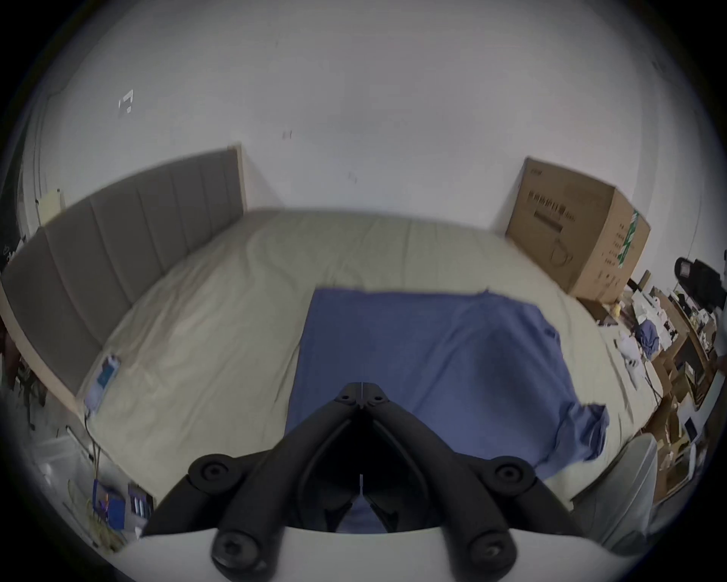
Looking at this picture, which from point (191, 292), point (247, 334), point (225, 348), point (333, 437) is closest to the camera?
point (333, 437)

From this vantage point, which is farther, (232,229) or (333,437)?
(232,229)

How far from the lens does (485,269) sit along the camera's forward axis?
2.204ft

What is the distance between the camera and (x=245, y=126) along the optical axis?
2.497ft

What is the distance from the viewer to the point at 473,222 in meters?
1.081

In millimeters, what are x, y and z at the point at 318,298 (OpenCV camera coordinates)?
(-102, 15, 474)

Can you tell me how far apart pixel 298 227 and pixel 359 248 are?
29.7 centimetres

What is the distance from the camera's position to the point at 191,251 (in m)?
0.626

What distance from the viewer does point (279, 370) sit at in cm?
32.5

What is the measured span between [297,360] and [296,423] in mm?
112

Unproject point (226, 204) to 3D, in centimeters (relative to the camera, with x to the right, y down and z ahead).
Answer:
(-63.5, -40.5, 81.8)

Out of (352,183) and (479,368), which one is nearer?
(479,368)

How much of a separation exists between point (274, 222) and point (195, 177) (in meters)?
0.394

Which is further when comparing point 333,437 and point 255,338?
point 255,338

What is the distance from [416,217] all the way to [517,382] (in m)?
0.949

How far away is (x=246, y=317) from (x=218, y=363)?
12.0 cm

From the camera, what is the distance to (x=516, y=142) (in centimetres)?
76.5

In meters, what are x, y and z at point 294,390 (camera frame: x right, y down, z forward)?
(-0.106, 0.152, 0.298)

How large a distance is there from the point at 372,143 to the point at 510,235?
91.9 cm

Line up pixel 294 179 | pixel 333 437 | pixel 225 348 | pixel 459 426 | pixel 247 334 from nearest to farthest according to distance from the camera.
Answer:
pixel 333 437 → pixel 459 426 → pixel 225 348 → pixel 247 334 → pixel 294 179

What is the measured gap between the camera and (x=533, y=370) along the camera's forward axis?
34.3 cm

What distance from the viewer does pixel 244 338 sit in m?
0.366

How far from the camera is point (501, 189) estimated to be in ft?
3.110
